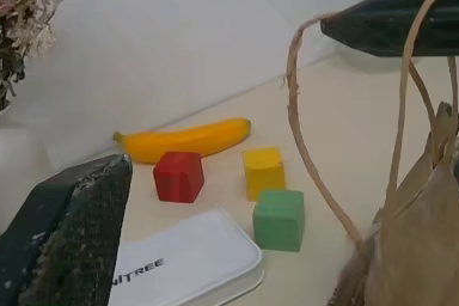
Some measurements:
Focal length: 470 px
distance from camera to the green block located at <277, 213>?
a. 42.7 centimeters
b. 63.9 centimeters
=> a.
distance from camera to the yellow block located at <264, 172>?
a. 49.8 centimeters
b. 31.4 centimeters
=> a.
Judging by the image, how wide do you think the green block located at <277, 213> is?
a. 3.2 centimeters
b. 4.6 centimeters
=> b.
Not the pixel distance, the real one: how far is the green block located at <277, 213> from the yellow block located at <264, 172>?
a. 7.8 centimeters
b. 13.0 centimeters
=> a.
